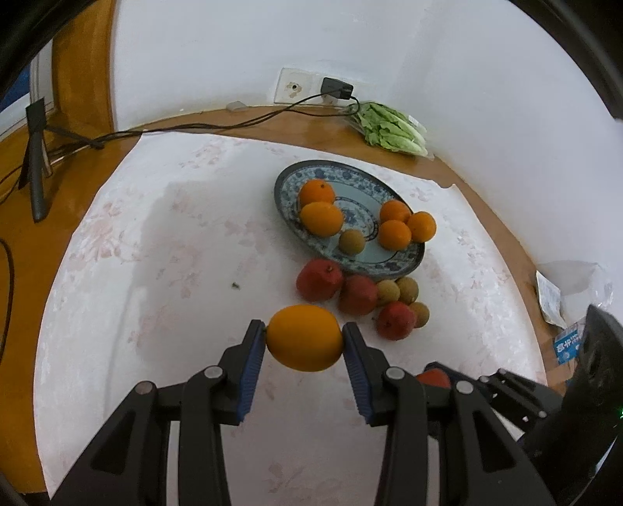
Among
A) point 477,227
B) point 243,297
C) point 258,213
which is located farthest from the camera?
point 477,227

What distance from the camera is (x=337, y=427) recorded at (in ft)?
0.444

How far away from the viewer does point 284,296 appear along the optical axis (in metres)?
0.184

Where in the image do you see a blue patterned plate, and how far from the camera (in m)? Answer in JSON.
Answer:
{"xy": [405, 264], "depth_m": 0.223}

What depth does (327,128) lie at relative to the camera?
42.7 centimetres

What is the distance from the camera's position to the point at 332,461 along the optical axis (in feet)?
0.392

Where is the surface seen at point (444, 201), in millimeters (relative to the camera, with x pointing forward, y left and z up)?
(377, -262, 120)

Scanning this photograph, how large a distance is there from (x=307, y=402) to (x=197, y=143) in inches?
13.00

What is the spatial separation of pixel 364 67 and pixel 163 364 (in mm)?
742

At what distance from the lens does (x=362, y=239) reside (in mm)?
214

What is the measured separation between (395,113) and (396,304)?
488mm

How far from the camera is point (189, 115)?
33.8cm

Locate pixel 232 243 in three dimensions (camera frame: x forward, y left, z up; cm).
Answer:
(19.8, 6.0, 2.0)

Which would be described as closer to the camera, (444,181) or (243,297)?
(243,297)

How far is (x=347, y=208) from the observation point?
26.4 cm

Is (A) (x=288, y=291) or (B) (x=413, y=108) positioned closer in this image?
(A) (x=288, y=291)

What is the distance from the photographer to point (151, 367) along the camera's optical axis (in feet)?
0.405

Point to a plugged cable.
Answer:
(336, 88)

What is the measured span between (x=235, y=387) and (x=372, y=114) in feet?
1.814
